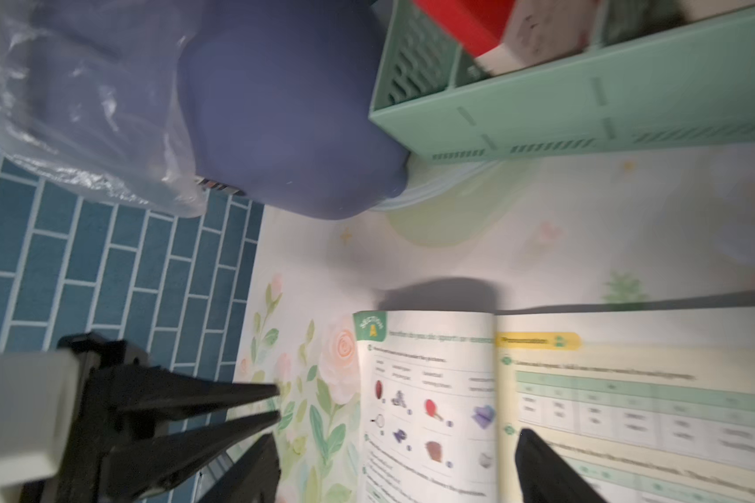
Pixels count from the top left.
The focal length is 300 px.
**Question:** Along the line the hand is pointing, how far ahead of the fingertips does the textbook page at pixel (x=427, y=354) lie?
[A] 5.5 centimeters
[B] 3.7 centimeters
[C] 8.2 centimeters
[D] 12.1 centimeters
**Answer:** D

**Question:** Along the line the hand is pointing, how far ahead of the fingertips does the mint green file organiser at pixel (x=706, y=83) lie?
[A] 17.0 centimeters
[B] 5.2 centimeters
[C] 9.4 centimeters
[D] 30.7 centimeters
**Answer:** C

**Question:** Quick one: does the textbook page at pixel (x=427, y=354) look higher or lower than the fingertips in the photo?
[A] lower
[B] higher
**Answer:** B

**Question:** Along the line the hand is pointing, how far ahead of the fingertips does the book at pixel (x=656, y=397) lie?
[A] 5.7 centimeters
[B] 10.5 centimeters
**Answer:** A

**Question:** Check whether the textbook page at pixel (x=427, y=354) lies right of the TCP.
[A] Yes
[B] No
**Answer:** A

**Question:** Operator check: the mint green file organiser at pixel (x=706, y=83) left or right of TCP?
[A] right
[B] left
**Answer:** A

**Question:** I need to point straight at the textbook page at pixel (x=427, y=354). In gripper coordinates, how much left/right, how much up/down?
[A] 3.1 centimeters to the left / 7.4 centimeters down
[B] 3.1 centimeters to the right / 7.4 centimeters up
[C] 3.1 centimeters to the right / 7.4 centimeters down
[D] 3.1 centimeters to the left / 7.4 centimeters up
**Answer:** C

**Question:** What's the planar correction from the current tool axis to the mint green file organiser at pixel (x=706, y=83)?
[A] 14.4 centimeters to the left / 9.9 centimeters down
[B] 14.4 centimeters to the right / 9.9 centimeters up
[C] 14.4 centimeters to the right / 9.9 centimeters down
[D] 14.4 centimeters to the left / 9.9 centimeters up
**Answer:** B

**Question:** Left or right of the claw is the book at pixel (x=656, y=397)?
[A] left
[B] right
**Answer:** B

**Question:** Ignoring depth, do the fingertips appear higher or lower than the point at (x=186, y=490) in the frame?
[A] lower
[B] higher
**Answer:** B

